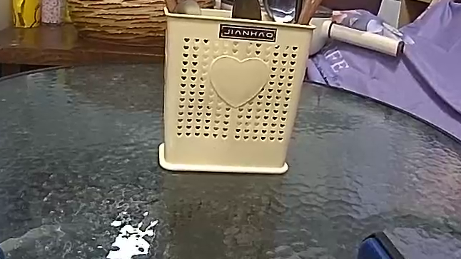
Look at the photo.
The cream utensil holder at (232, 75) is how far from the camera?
about 40.5 cm

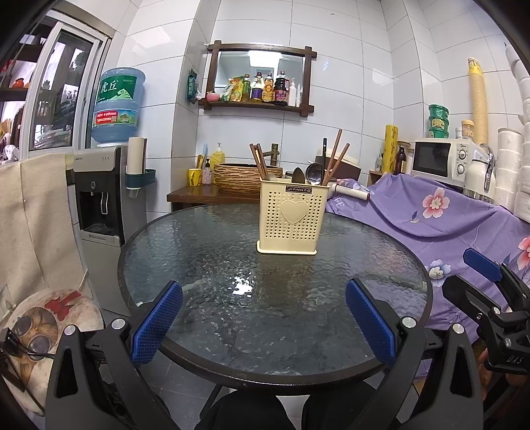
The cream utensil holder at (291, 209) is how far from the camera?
about 40.5 cm

